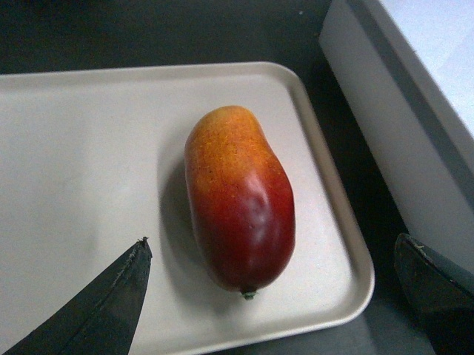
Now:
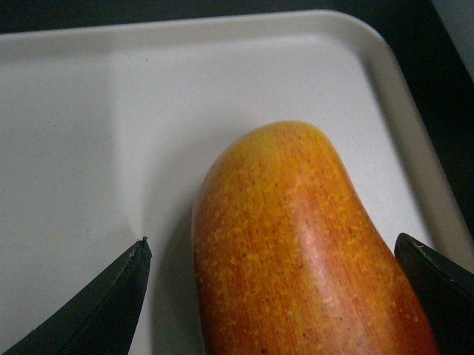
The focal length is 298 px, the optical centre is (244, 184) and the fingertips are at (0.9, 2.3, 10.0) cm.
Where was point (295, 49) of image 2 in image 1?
[247, 82]
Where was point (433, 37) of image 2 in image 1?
[329, 77]
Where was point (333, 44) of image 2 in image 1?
[271, 80]
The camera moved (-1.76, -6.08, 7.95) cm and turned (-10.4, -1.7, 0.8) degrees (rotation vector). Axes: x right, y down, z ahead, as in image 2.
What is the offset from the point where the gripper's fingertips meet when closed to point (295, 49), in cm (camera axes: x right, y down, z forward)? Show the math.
Match in image 1: (247, 82)
Lens distortion: small
Without the rotation = (247, 82) rotated by (10.4, 1.7, -0.8) degrees = (255, 17)
Shift in x = 255 - 295 = -40 px
Pixels from centre = 255 - 244 = 11 px
Depth = (focal length * move right - pixels from centre * move ahead) / shift = (298 * (-1.76) - 11 * 7.95) / (-40) = (-524.48 - 87.45) / (-40) = -611.93 / (-40) = 15.3 cm
Right of the camera = (x - centre x) * depth / focal length = (295 - 244) * 15.3 / 298 = 2.6 cm
Down from the camera = (y - centre y) * depth / focal length = (49 - 184) * 15.3 / 298 = -6.9 cm
From the fingertips = (right, down, depth) - fingertips = (2.6, -6.9, 15.3) - (0.9, 2.3, 10.0) = (1.7, -9.2, 5.3) cm
Would the fingertips close on that exact spot? no
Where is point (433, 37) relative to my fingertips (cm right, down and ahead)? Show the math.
Match in image 1: (329, 77)
Lens distortion: small
Without the rotation = (329, 77) rotated by (10.4, 1.7, -0.8) degrees = (345, 8)
Shift in x = 345 - 433 = -88 px
Pixels from centre = 345 - 244 = 101 px
Depth = (focal length * move right - pixels from centre * move ahead) / shift = (298 * (-1.76) - 101 * 7.95) / (-88) = (-524.48 - 802.95) / (-88) = -1327.43 / (-88) = 15.1 cm
Right of the camera ~ 9.7 cm
Down from the camera ~ -7.6 cm
From the fingertips = (right, down, depth) - fingertips = (9.7, -7.6, 15.1) - (0.9, 2.3, 10.0) = (8.8, -9.9, 5.1) cm
Would the fingertips close on that exact spot? no
